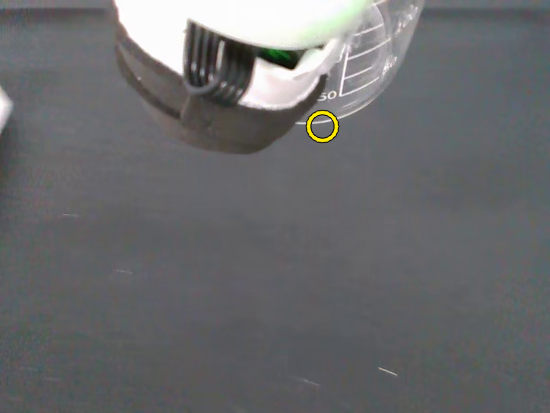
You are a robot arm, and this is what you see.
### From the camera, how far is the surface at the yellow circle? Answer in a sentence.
The camera is separated from the surface at the yellow circle by 0.372 m.

